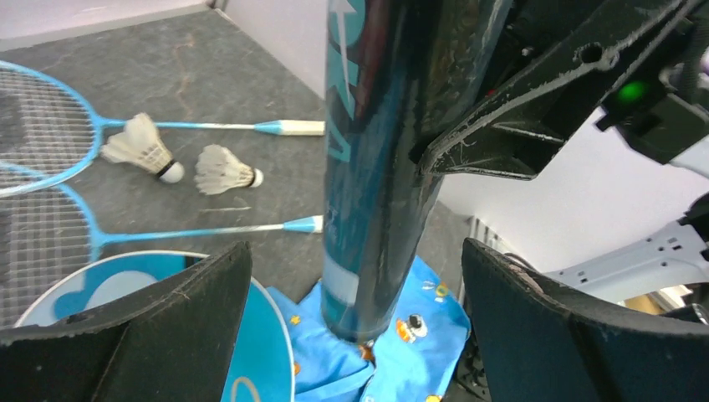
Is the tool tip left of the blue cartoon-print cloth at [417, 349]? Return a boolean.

True

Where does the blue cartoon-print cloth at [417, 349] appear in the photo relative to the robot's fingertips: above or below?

The blue cartoon-print cloth at [417, 349] appears below the robot's fingertips in the photo.

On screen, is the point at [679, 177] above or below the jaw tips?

The point at [679, 177] appears above the jaw tips in the picture.

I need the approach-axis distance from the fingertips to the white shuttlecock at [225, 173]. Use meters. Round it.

I'd say 0.23 m.

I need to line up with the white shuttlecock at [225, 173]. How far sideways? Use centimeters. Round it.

Roughly 16 cm to the left.

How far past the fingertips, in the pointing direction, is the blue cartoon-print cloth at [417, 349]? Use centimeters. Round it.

Approximately 8 cm.

